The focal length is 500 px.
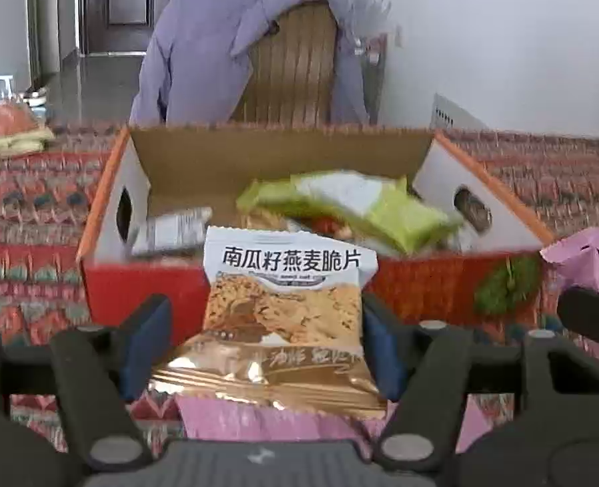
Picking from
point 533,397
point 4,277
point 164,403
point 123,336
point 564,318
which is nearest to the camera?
point 533,397

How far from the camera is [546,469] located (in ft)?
0.182

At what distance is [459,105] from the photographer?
151.2 cm

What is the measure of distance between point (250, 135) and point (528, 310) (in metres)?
0.309

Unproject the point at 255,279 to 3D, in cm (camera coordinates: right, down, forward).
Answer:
(-1.4, 1.1, 15.6)

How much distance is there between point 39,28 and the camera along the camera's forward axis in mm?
3246

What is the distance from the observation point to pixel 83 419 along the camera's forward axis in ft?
0.220

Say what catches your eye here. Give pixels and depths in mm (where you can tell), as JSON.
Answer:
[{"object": "red cardboard box", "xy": [148, 286]}, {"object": "grey packet", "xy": [172, 231], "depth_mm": 373}, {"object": "purple jacket", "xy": [229, 44], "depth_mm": 1141}]

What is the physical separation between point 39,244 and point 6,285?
2.46 inches

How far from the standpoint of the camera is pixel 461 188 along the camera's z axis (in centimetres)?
47.0

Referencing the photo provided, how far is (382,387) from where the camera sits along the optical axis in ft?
0.371

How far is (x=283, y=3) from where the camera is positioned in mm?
1136

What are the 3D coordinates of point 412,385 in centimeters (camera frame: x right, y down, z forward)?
(2.0, 2.5, 8.3)

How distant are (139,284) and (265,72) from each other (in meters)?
1.017

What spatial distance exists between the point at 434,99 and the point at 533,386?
1.738 meters

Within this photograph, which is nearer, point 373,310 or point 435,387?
point 435,387

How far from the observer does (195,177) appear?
0.496 metres

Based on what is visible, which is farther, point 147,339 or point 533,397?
point 147,339
